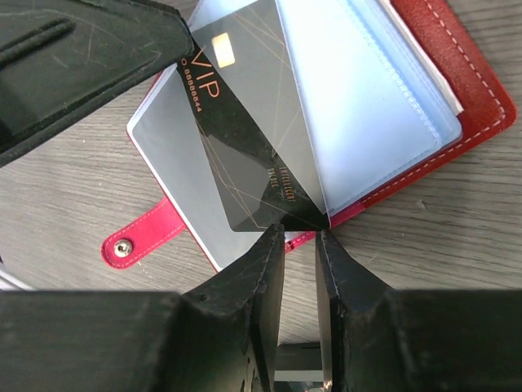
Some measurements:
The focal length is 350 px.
The black credit card at pixel (244, 147): left or right of the hand? left
Along the line the hand is pointing, how far ahead of the fingertips does the black credit card at pixel (244, 147) lie? Give it in centimeters. Just the number. 2.5
